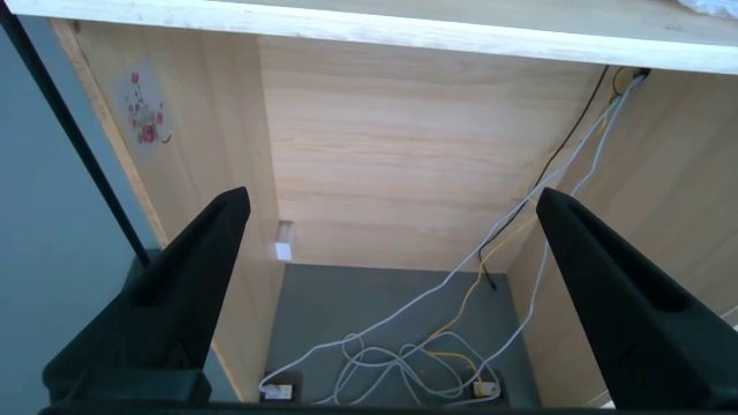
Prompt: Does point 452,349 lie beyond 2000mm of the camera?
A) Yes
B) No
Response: B) No

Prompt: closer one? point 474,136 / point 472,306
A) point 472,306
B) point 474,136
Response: B) point 474,136

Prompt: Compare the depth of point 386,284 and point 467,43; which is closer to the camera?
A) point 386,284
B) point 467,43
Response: B) point 467,43

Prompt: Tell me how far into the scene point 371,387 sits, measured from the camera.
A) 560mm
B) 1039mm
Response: B) 1039mm

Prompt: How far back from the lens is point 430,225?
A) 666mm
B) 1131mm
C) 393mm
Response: B) 1131mm

